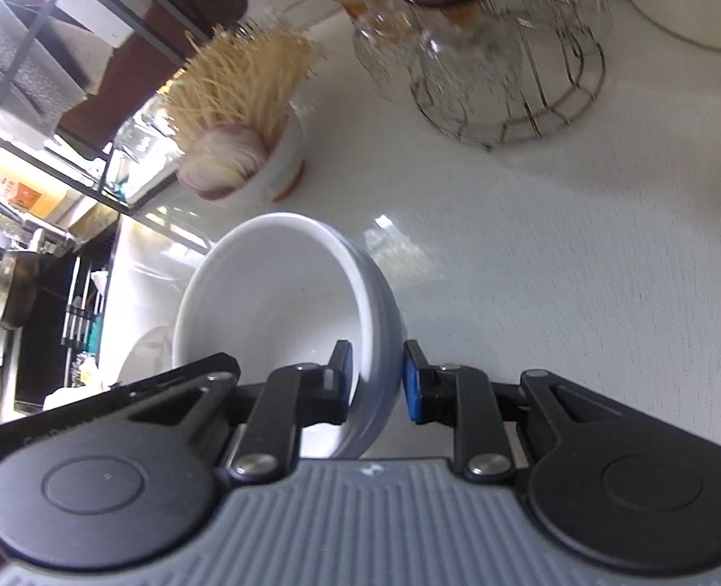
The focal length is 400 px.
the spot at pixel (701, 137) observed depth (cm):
18
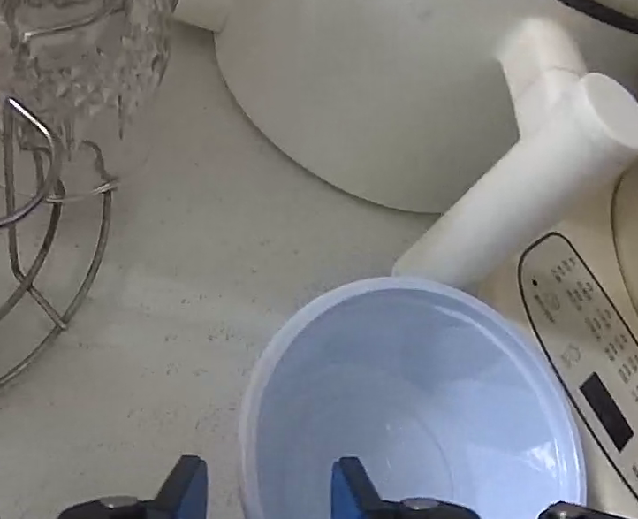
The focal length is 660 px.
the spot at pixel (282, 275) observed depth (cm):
25
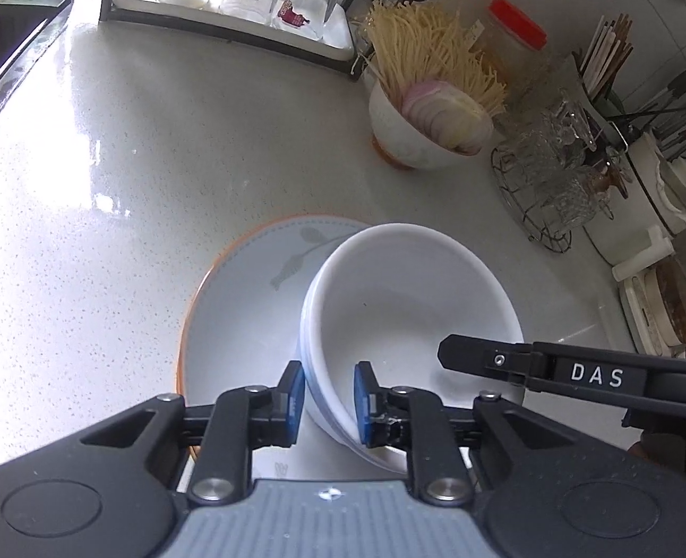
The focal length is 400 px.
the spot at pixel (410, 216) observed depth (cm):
36
